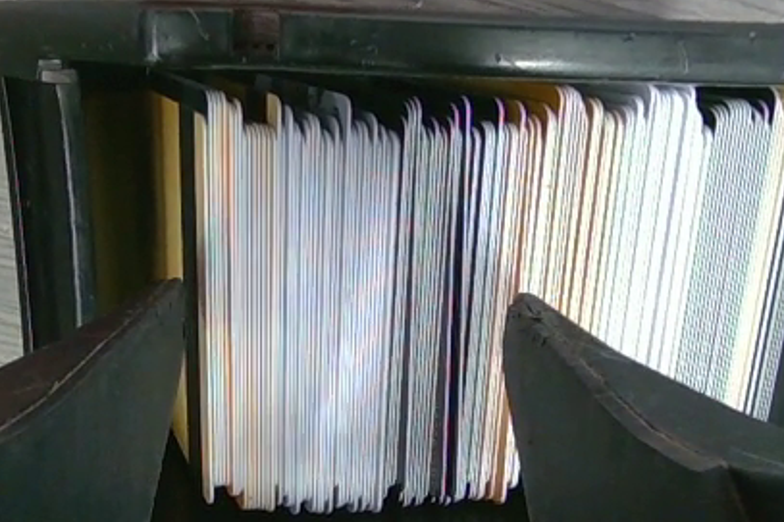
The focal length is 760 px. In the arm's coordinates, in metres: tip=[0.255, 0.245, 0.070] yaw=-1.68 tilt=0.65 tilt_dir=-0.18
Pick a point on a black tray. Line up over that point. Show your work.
Black tray: at (505, 45)
Where the gripper would land: (331, 238)
Error right in the image ≈ 0.025 m
Error up in the image ≈ 0.051 m
Image right, in the arm's axes = (cos(yaw), sin(yaw)) = (cos(-1.68), sin(-1.68)) = (-0.109, -0.994)
Image up, in the arm's axes = (-sin(yaw), cos(yaw)) = (0.994, -0.109)
Move = error right × image right + error up × image up = 0.025 × (-0.109, -0.994) + 0.051 × (0.994, -0.109) = (0.048, -0.030) m
Target = tip + move = (0.255, 0.245) + (0.048, -0.030) = (0.303, 0.215) m
Distance to move = √(0.048² + (-0.030)²) = 0.057 m
Lined up to begin with (within 0.02 m)? 0.057 ≥ 0.02, so no
